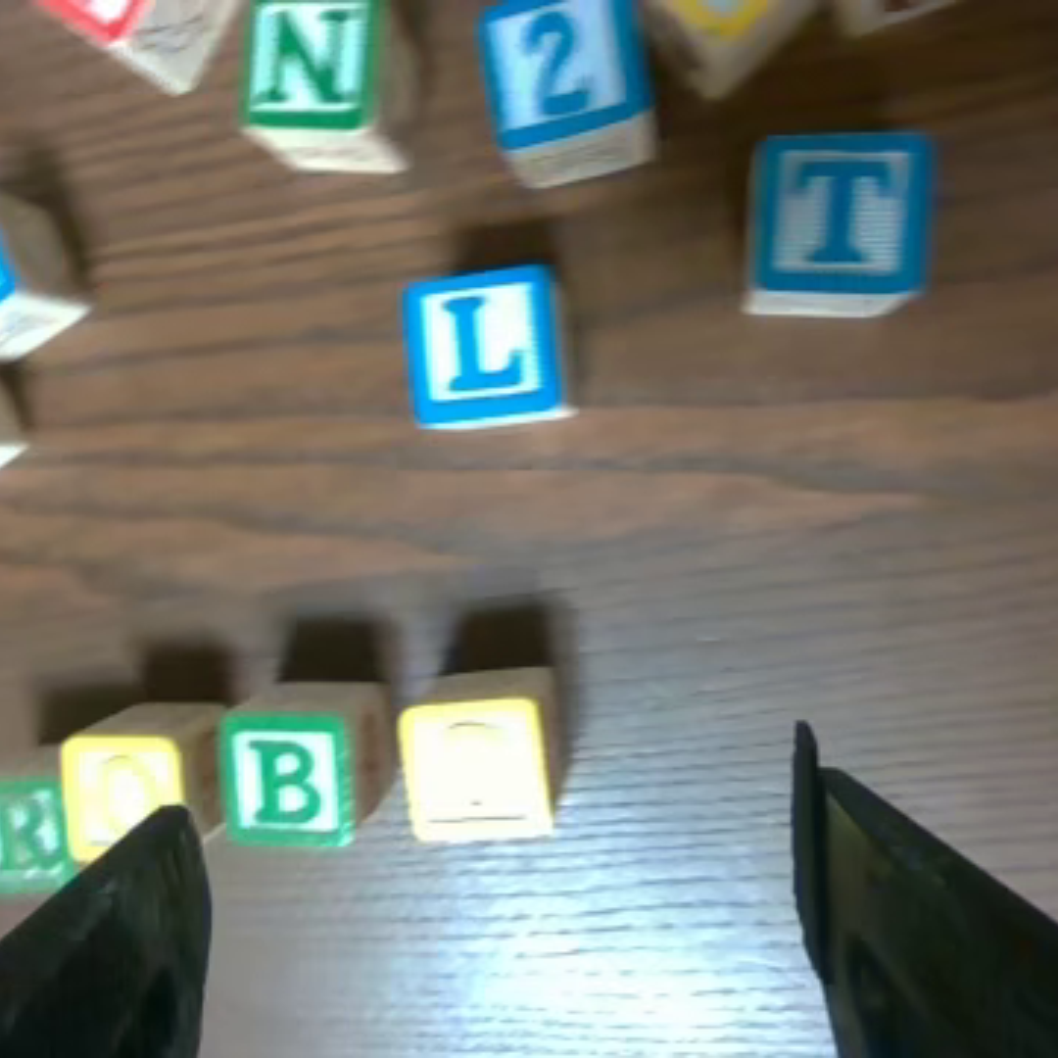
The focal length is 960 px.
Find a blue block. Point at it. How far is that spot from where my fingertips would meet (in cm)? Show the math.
Where the fingertips would meet: pixel (473, 875), depth ~ 9.5 cm
Blue block: pixel (480, 318), depth ~ 19.7 cm
Ahead = object depth - fingertip depth = 19.7 - 9.5 = 10.2 cm
Right of the fingertips ~ 0.1 cm
Down from the fingertips ~ -7.7 cm
Total distance = sqrt(ahead**2 + right**2 + down**2) = sqrt(10.2**2 + 0.1**2 + (-7.7)**2) = 12.8 cm
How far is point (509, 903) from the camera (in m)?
0.235
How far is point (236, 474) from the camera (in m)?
0.243
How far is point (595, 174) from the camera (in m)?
0.219
